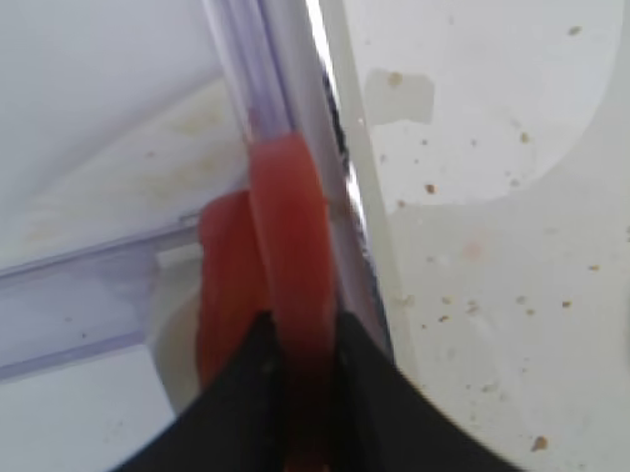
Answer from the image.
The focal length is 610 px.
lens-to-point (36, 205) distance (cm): 16.6
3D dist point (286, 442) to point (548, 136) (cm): 11.2
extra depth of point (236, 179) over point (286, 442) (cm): 6.2
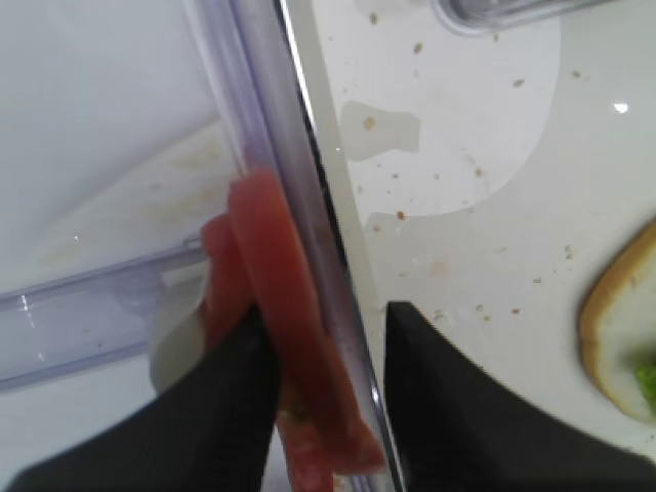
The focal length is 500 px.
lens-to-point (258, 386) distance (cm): 9.5
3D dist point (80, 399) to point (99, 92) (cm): 11.0
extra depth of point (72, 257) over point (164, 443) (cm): 9.6
